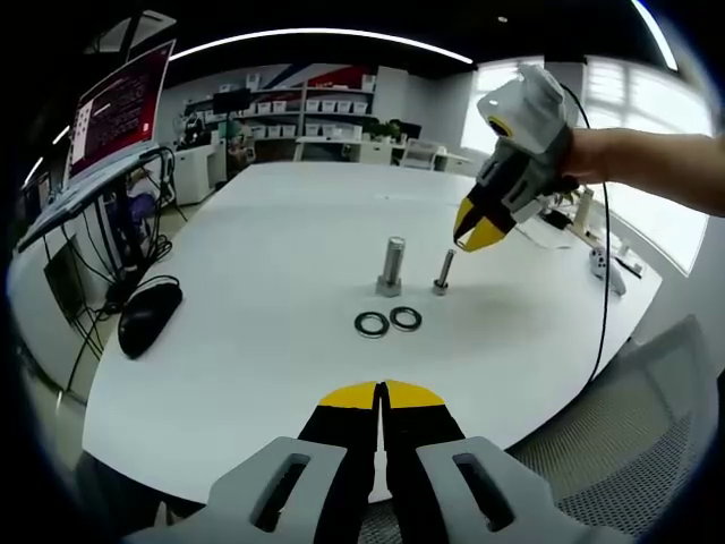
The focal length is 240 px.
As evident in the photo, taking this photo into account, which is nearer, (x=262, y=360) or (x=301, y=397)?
(x=301, y=397)

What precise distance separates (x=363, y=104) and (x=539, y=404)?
5608 millimetres

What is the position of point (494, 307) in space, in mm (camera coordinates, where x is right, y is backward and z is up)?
(156, -289, -43)

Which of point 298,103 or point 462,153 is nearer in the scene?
point 462,153

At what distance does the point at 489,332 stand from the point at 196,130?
502.4 centimetres

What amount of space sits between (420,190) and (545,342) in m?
0.624

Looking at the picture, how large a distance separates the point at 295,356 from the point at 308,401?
0.047 meters

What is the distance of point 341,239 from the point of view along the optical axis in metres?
0.390

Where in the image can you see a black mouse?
(147,316)

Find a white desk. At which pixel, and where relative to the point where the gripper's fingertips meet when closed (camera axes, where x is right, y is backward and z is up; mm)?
(259, 261), offset (-163, -189, 70)

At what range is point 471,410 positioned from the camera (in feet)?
0.555

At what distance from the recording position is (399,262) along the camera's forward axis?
27.0 centimetres

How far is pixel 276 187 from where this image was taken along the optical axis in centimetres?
62.3

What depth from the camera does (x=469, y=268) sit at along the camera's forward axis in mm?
365

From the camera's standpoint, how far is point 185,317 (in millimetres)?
205

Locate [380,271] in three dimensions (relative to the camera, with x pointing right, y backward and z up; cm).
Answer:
(0.5, -32.6, 0.5)

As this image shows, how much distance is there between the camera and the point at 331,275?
1.001ft

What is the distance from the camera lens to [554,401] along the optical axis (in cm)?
16.9

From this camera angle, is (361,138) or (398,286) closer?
(398,286)
